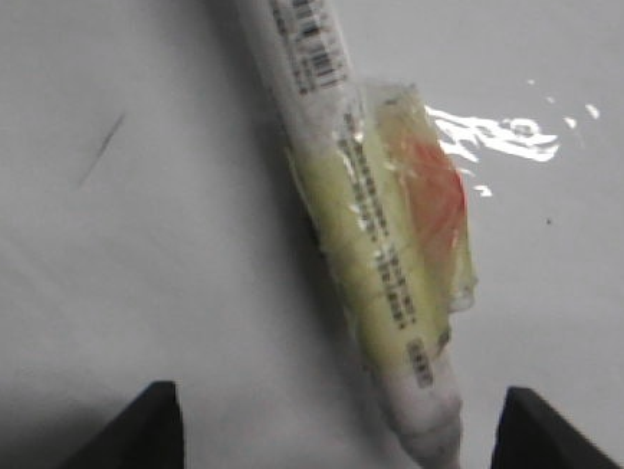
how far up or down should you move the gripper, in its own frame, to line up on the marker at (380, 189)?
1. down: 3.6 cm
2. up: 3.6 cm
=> 2.
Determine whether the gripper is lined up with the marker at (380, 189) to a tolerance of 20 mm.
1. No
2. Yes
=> 1.
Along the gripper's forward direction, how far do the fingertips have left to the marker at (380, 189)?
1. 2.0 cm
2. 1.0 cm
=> 1.
